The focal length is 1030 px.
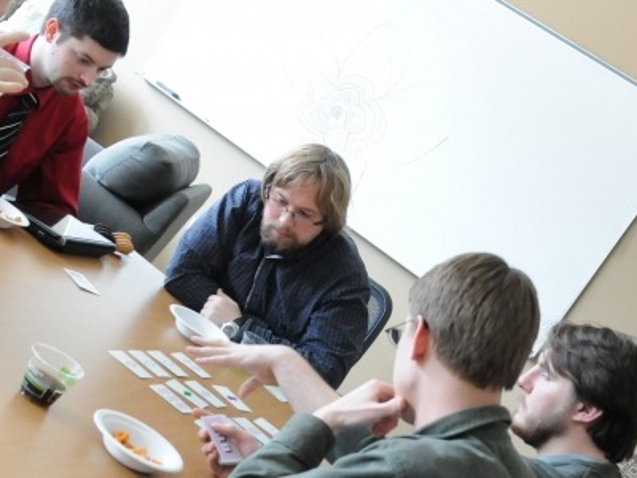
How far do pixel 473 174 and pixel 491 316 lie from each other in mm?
2747

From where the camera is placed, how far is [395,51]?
168 inches

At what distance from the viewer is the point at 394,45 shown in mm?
4255

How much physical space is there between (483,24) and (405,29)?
0.32 metres

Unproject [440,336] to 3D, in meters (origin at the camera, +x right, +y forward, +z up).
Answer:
(0.17, 1.47, -0.14)

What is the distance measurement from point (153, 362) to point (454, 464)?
87 cm

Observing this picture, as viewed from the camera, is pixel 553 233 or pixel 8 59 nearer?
pixel 8 59

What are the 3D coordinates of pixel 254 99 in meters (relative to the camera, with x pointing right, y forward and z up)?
(-0.28, 4.49, 0.61)

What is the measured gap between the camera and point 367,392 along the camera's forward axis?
1597mm

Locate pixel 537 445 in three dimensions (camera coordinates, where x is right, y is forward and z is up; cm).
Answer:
(46, 219, -44)

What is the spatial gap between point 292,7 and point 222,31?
343 millimetres

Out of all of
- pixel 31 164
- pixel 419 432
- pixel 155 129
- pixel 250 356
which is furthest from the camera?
pixel 155 129

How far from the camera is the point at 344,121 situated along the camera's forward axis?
4.34 metres

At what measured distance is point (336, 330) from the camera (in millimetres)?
2772

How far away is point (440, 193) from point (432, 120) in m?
0.30

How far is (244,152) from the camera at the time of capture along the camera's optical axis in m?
4.51

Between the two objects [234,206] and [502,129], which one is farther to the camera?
[502,129]

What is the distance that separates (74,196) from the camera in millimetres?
2991

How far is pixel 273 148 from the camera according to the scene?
4.45 m

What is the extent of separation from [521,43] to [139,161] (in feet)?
5.14

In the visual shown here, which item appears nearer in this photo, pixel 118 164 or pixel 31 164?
pixel 31 164

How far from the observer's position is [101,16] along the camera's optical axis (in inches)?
97.5

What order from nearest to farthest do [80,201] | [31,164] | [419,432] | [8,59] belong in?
1. [419,432]
2. [8,59]
3. [31,164]
4. [80,201]
